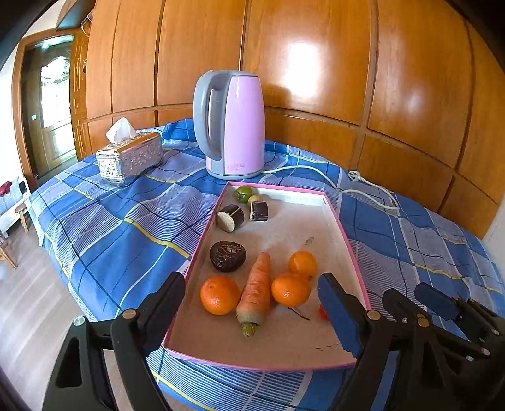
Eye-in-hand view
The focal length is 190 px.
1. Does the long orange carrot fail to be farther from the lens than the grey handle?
yes
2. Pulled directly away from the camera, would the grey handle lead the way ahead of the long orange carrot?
yes
